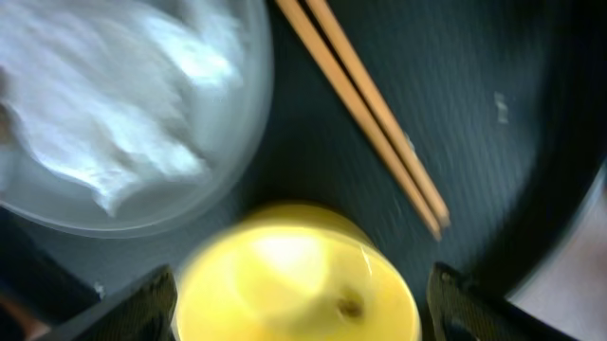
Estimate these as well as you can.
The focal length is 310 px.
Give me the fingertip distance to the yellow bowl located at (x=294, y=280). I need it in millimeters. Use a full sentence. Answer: The yellow bowl located at (x=294, y=280) lies roughly 111 millimeters from the fingertips.
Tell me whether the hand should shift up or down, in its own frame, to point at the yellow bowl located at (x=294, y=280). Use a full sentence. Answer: In gripper coordinates, the vertical direction toward the yellow bowl located at (x=294, y=280) is down.
